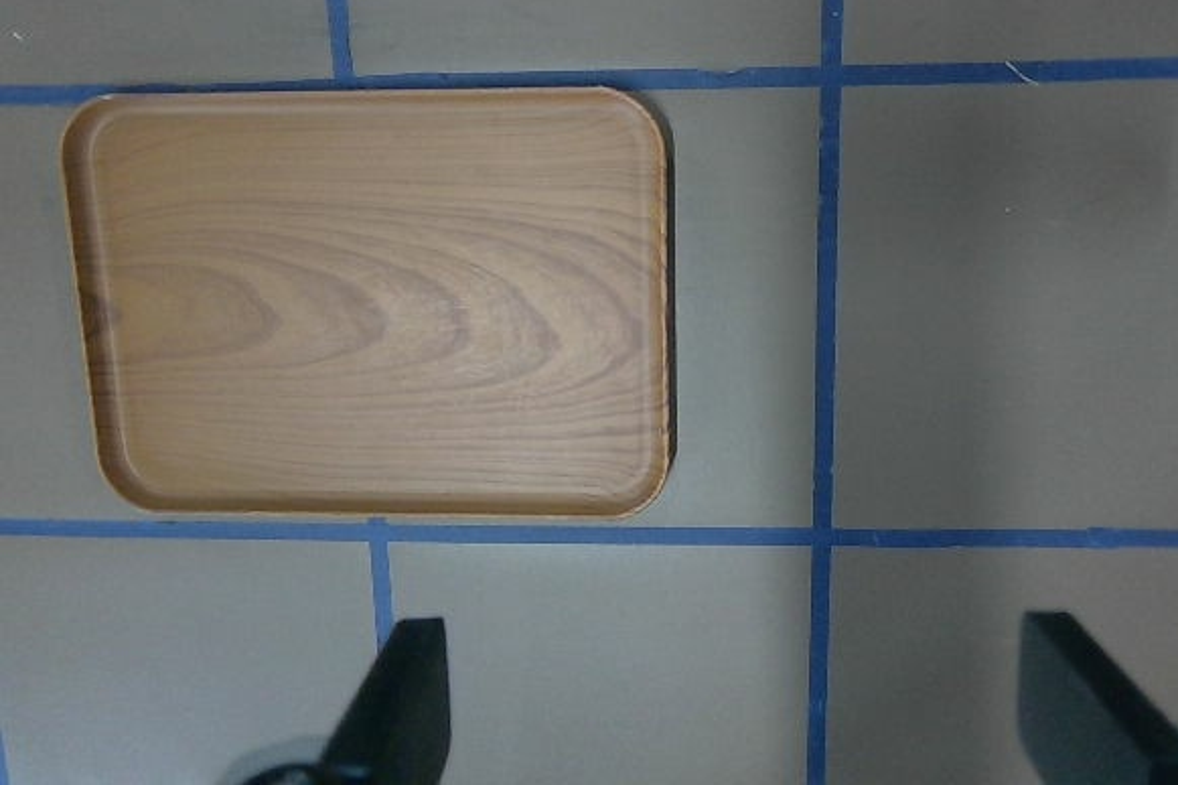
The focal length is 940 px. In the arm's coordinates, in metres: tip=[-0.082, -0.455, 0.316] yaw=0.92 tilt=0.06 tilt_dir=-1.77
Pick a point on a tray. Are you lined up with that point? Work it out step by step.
Tray: at (376, 303)
Spot straight below the gripper: (716, 323)
Error right in the picture ≈ -0.179 m
Error up in the picture ≈ 0.015 m
Picture right, in the arm's axes = (cos(yaw), sin(yaw)) = (cos(0.92), sin(0.92)) = (0.606, 0.796)
Picture up, in the arm's axes = (-sin(yaw), cos(yaw)) = (-0.796, 0.606)
Move = error right × picture right + error up × picture up = -0.179 × (0.606, 0.796) + 0.015 × (-0.796, 0.606) = (-0.120, -0.133) m
New position = tip + move = (-0.082, -0.455) + (-0.120, -0.133) = (-0.202, -0.588) m
Distance to move = √((-0.120)² + (-0.133)²) = 0.179 m
Lined up (within 0.02 m)? 0.179 ≥ 0.02, so no
